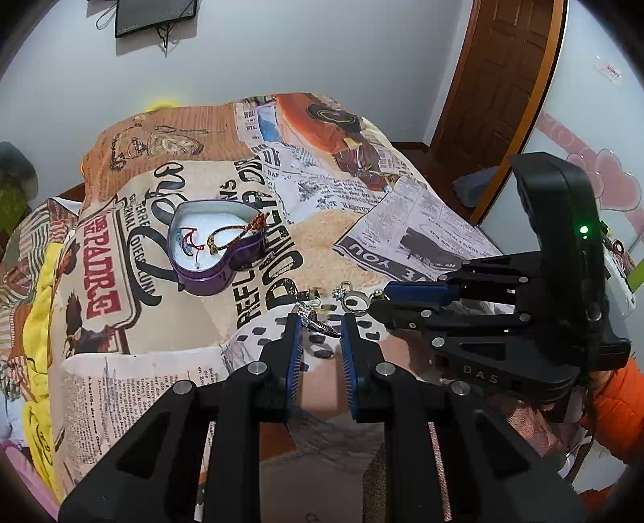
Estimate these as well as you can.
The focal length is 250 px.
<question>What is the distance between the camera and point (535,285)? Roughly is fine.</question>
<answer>11cm</answer>
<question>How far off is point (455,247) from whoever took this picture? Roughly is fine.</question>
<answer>32cm</answer>
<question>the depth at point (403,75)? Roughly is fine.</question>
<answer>137cm</answer>
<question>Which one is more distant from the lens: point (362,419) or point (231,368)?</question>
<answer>point (231,368)</answer>
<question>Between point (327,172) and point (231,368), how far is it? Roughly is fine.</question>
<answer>36cm</answer>
